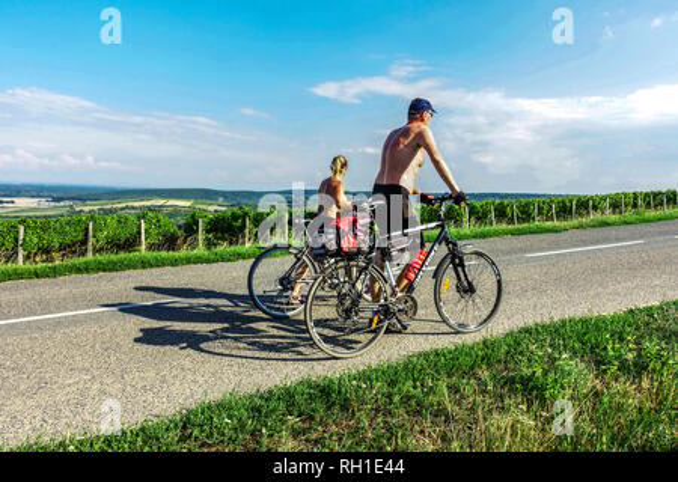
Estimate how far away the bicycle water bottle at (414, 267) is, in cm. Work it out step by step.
Edge pixels: (424, 249), (407, 279)
Real size: about 38.2 cm
Apparent size = sqrt((424 - 407)^2 + (279 - 249)^2) = 34 px
Focal length: about 470 px
Depth = focal length * real size / apparent size = 470 * 38.2 / 34 = 528.1 cm
